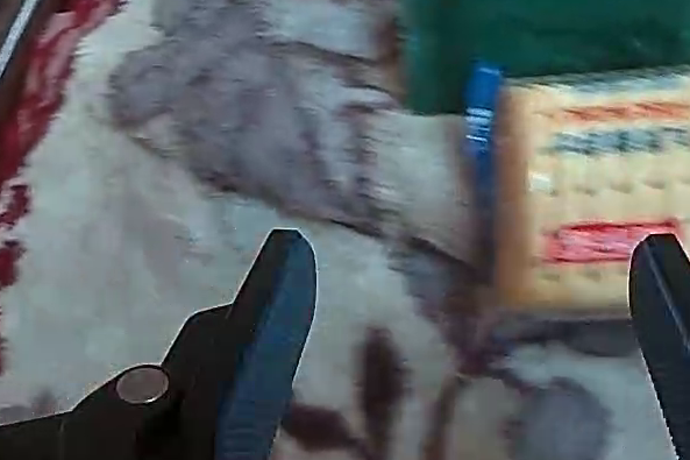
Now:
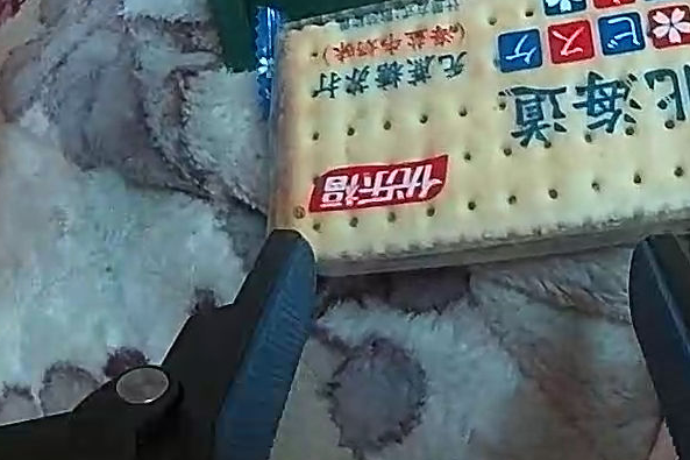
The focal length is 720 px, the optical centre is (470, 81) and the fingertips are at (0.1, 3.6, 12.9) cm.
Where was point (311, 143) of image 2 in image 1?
[545, 198]
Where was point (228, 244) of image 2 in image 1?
[405, 285]
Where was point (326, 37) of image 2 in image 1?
[554, 98]
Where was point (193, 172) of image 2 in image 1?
[369, 210]
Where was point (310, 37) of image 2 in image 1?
[536, 96]
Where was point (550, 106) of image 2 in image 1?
out of view
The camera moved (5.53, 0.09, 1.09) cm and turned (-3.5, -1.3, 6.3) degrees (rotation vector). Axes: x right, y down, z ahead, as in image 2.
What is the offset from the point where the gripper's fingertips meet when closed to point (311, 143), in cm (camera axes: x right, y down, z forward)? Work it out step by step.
Match in image 1: (545, 198)
Lens distortion: small
Corrected for the turn = (545, 198) rotated by (3.5, 1.3, -6.3) degrees = (571, 144)
Shift in x = 571 - 311 = 260 px
Pixels from centre = 571 - 470 = 101 px
Depth = (focal length * move right - pixels from centre * move ahead) / shift = (720 * 5.53 - 101 * 1.09) / 260 = (3981.6 - 110.09) / 260 = 3871.51 / 260 = 14.9 cm
Right of the camera = (x - centre x) * depth / focal length = (311 - 470) * 14.9 / 720 = -3.3 cm
Down from the camera = (y - centre y) * depth / focal length = (143 - 81) * 14.9 / 720 = 1.3 cm
From the fingertips = (right, down, depth) - fingertips = (-3.3, 1.3, 14.9) - (0.1, 3.6, 12.9) = (-3.4, -2.3, 2.0) cm
Would closing now pinch that exact spot? no
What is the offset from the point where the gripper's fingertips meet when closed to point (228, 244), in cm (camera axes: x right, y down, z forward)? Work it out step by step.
Match in image 1: (405, 285)
Lens distortion: significant, but it mostly cancels in the depth
Corrected for the turn = (405, 285) rotated by (3.5, 1.3, -6.3) degrees = (442, 243)
Shift in x = 442 - 228 = 214 px
Pixels from centre = 442 - 470 = -28 px
Depth = (focal length * move right - pixels from centre * move ahead) / shift = (720 * 5.53 - (-28) * 1.09) / 214 = (3981.6 - (-30.52)) / 214 = 4012.12 / 214 = 18.7 cm
Right of the camera: about -6.7 cm
Down from the camera: about 4.5 cm
From the fingertips = (right, down, depth) - fingertips = (-6.7, 4.5, 18.7) - (0.1, 3.6, 12.9) = (-6.8, 0.9, 5.8) cm
Would closing now pinch that exact spot? no
